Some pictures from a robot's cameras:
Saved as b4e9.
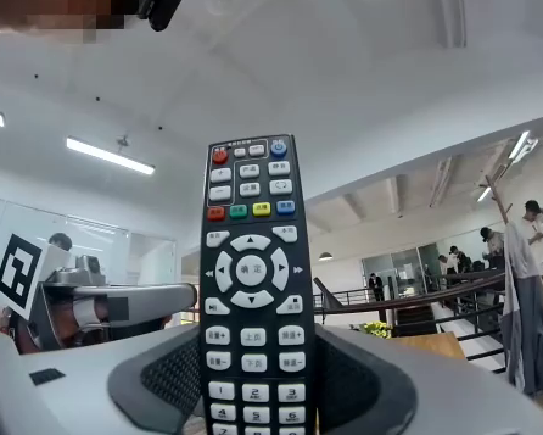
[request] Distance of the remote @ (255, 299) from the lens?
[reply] 0.08 m
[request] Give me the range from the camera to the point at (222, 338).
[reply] 0.08 m
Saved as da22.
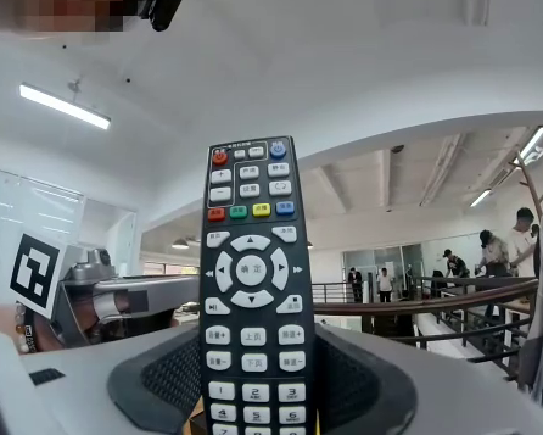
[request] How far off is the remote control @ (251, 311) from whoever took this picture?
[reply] 0.08 m
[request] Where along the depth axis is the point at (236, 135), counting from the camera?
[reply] 2.14 m
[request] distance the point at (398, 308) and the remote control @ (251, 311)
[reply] 1.23 m
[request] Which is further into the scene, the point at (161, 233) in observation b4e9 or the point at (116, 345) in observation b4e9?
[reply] the point at (161, 233) in observation b4e9
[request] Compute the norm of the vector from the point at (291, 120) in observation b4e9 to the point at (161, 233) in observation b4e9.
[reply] 3.08 m
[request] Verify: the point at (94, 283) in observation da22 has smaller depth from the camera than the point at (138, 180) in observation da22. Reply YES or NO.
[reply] YES
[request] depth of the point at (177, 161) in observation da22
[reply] 2.85 m
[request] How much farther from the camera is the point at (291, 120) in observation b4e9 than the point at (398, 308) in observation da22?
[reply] 1.71 m
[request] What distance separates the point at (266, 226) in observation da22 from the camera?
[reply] 0.10 m
